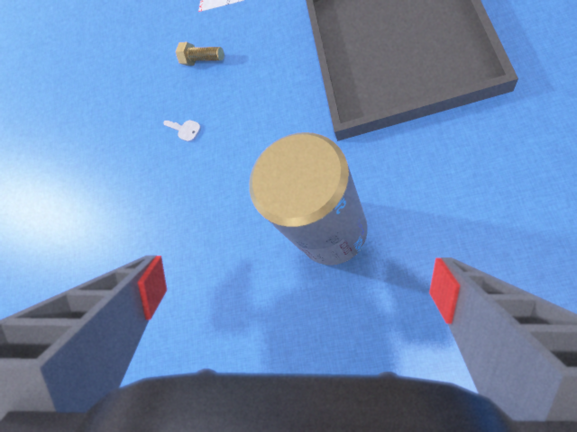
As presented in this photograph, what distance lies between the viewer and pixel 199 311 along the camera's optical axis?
1.151 ft

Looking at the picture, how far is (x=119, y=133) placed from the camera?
0.468 m

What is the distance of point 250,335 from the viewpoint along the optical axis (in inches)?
12.92

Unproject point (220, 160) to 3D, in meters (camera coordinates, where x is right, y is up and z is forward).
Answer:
(-0.076, 0.062, 0.404)

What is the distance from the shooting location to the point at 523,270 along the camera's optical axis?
281 mm

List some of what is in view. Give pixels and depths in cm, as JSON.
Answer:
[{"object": "key", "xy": [186, 130], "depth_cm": 43.0}, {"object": "bolt", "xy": [197, 54], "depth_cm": 44.7}, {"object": "tray", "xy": [405, 59], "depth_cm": 37.2}, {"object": "can", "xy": [310, 197], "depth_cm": 22.0}]

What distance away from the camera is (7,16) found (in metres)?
0.658

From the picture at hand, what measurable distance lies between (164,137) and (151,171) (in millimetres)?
46

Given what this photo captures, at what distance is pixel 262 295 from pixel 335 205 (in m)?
0.153

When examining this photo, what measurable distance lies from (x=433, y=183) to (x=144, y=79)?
0.393 m

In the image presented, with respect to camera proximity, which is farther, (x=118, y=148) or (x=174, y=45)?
(x=174, y=45)

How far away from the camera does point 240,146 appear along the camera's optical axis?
0.403m

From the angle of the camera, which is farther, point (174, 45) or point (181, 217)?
point (174, 45)

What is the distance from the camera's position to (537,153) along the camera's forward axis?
306 millimetres

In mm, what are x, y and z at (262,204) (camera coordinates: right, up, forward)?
(-16, 7, 228)

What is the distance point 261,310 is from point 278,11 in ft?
1.198

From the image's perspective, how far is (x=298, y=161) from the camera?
0.231 metres

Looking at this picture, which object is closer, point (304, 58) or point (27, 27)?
point (304, 58)
